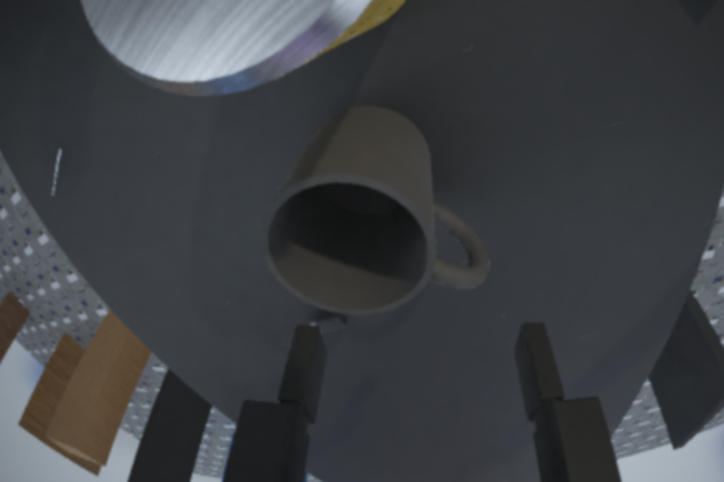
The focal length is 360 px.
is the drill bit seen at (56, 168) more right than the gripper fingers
no
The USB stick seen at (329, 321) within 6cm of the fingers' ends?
no
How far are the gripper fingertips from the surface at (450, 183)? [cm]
I estimate 10.0cm.
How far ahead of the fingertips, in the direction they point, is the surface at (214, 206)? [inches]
Approx. 3.8in.
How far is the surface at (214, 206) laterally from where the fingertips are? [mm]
Around 132mm left.
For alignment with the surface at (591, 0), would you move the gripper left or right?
It's right for the surface at (591, 0).
